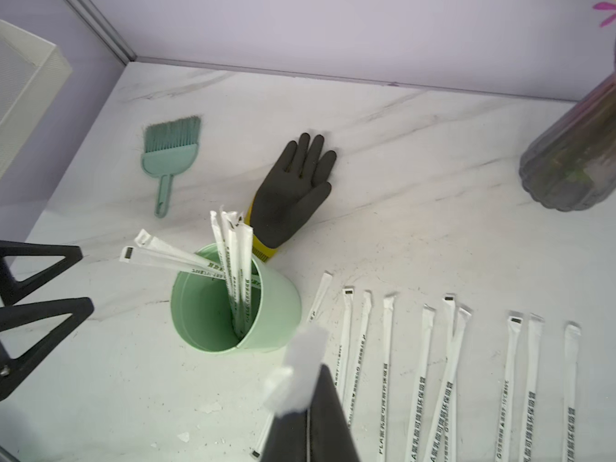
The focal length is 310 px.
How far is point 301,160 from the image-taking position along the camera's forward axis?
0.503 meters

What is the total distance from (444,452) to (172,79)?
76.5cm

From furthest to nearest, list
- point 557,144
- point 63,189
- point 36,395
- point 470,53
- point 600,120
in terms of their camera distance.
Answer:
point 63,189, point 36,395, point 470,53, point 557,144, point 600,120

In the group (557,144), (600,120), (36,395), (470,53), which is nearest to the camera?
(600,120)

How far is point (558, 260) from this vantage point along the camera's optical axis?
0.399 m

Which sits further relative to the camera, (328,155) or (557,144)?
(328,155)

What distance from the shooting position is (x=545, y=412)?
36.0 centimetres

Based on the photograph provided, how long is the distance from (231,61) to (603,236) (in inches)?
27.06

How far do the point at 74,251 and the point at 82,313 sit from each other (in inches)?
4.11

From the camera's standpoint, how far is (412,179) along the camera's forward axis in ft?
1.550

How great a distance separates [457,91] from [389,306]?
34.8 centimetres

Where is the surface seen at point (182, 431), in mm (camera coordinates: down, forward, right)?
(252, 439, -171)

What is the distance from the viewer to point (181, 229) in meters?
0.538

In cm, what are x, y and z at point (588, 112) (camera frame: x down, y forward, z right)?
(-11.6, 31.6, 29.2)

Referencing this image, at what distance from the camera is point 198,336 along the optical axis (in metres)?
0.344

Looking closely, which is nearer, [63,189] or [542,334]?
[542,334]

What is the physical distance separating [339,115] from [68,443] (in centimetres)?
63.2

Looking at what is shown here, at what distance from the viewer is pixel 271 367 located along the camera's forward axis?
0.439 meters

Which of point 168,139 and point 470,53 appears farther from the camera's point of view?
point 168,139

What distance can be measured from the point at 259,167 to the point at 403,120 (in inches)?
10.09

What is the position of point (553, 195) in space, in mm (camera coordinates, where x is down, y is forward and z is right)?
(-43, 394, 313)

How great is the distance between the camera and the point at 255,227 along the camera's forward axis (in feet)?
1.592

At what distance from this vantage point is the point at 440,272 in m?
0.426
